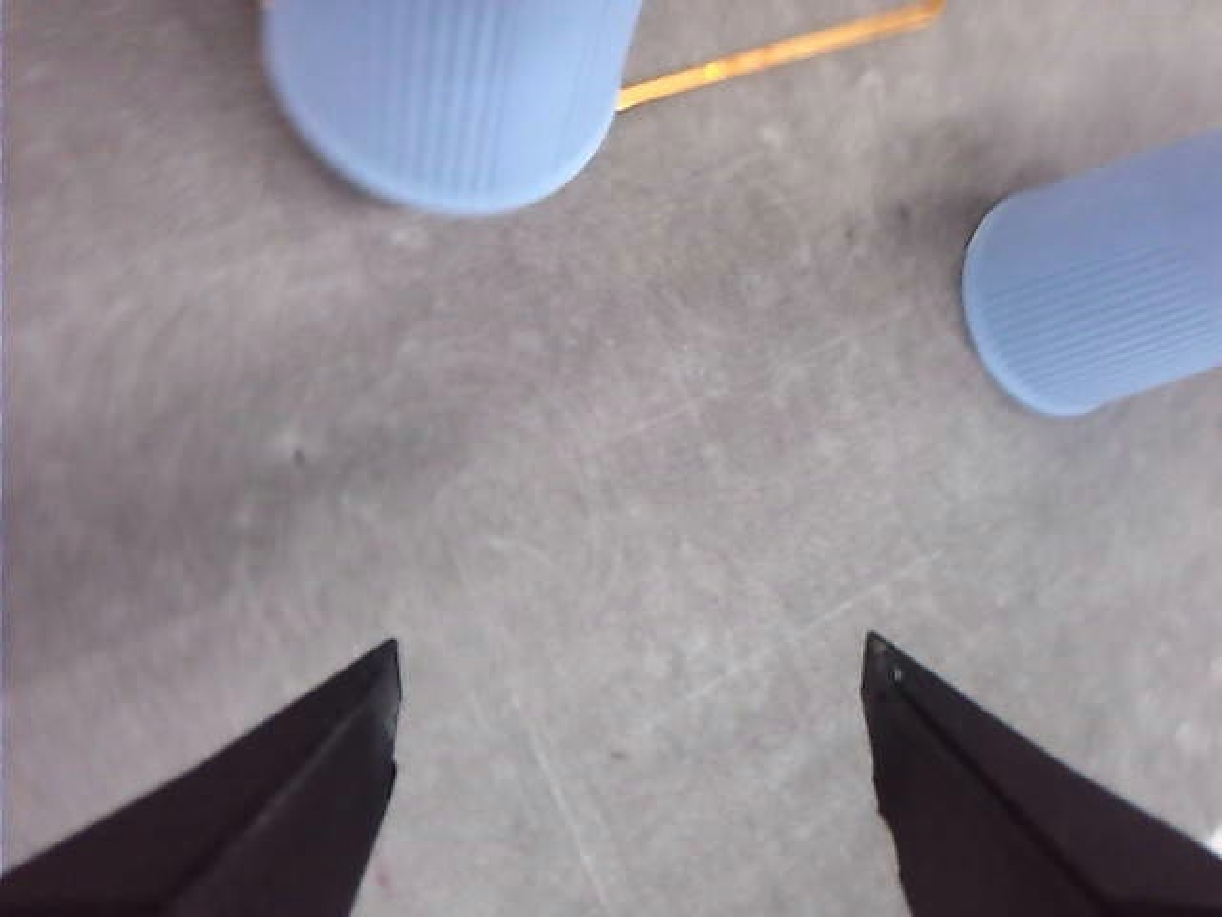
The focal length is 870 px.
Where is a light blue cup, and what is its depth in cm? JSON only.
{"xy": [455, 106], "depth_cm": 17.6}
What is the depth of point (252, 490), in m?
0.226
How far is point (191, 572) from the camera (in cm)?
21.9
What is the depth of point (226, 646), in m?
0.219
